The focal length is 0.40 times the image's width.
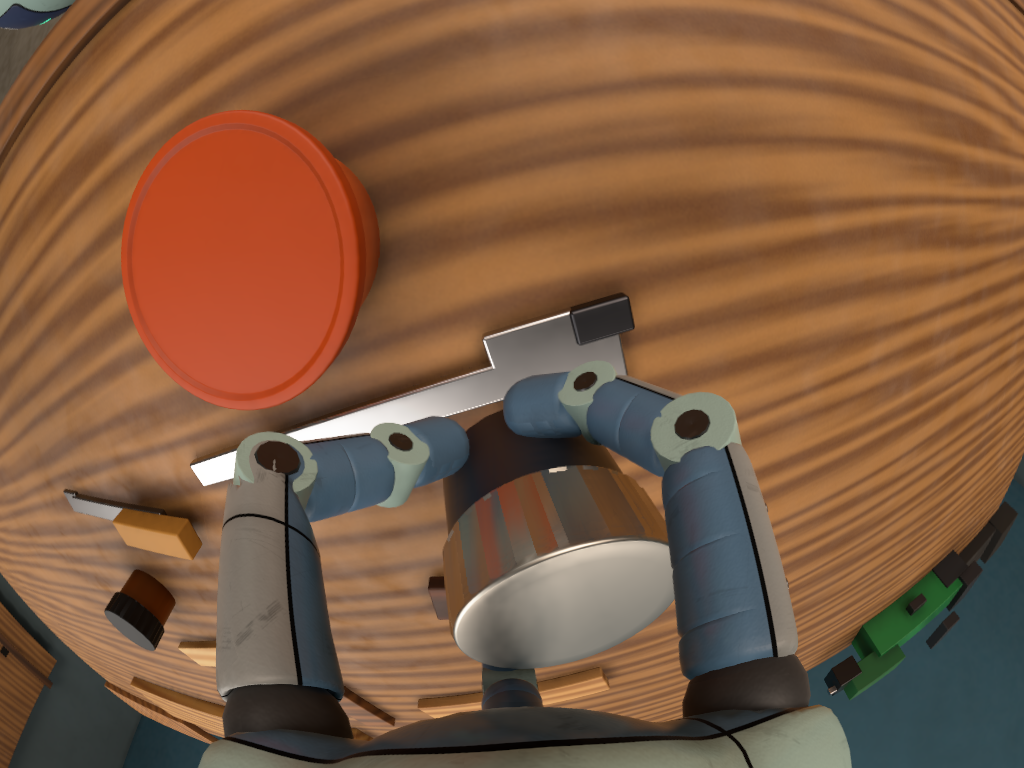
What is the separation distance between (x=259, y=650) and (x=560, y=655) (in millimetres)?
92

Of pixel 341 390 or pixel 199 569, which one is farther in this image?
pixel 199 569

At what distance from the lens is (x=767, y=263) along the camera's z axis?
0.18 m

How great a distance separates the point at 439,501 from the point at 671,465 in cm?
19.0

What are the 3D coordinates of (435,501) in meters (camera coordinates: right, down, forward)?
(-0.046, 0.071, 0.236)

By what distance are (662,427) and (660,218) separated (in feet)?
0.45

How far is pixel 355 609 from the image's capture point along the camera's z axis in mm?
284

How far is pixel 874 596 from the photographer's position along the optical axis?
0.41m

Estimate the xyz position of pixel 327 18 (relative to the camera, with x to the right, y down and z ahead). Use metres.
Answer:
(-0.087, -0.172, 0.121)

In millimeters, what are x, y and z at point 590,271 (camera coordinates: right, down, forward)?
(37, -53, 184)

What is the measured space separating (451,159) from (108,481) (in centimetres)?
38.1

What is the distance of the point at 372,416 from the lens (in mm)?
200

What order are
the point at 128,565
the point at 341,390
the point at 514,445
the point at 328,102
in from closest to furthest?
the point at 514,445
the point at 328,102
the point at 341,390
the point at 128,565

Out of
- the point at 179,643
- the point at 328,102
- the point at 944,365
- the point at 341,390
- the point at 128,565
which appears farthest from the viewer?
the point at 179,643

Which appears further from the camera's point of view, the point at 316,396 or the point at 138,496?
the point at 138,496

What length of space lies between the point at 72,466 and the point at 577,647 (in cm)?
45.1

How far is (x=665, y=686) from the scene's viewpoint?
40.5cm

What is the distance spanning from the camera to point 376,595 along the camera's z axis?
0.28 metres

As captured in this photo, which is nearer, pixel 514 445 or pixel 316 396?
pixel 514 445

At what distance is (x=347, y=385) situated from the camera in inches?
7.90

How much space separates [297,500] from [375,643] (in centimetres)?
34.0

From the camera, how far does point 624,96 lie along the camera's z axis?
0.15 metres

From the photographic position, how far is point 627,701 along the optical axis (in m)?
0.41
